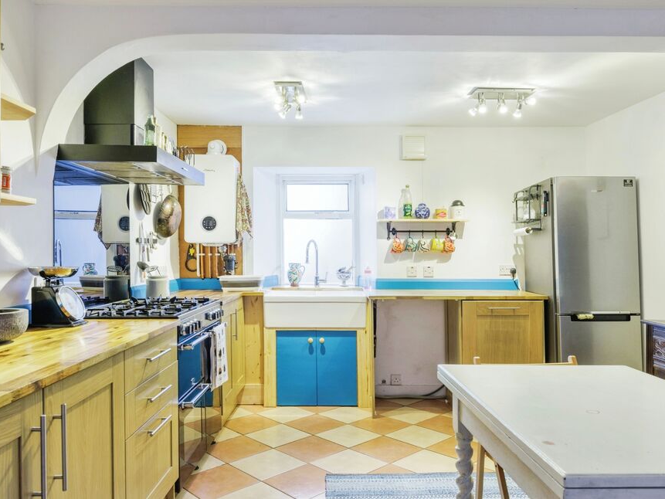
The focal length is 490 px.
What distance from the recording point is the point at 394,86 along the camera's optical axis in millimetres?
3253

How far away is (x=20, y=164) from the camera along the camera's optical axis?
6.95 feet

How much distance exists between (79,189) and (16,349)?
1.21 metres

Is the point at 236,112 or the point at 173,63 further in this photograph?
the point at 236,112

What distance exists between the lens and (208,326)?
2911mm

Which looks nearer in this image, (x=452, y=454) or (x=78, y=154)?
(x=78, y=154)

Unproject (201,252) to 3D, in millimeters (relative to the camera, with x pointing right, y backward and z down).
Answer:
(-1134, -4253, 23)

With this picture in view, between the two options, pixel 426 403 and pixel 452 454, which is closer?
pixel 452 454

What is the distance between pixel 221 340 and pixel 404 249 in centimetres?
188

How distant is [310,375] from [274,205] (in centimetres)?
163

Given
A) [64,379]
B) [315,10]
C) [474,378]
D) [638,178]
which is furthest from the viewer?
[638,178]

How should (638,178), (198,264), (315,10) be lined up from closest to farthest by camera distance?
(315,10) → (638,178) → (198,264)

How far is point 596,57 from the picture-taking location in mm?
2723

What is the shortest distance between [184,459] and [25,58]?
80.2 inches

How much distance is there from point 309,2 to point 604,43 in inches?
54.4

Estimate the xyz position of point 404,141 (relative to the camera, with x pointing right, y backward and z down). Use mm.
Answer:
(627, -4230, -938)

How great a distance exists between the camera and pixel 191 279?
426 cm

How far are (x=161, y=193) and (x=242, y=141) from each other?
0.90m

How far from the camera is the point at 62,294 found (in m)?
2.12

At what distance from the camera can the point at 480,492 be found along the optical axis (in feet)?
6.47

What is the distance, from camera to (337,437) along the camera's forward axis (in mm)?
3241

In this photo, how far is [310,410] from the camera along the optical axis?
12.5ft

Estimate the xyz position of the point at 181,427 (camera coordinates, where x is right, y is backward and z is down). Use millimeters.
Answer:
(-741, -2425, 877)
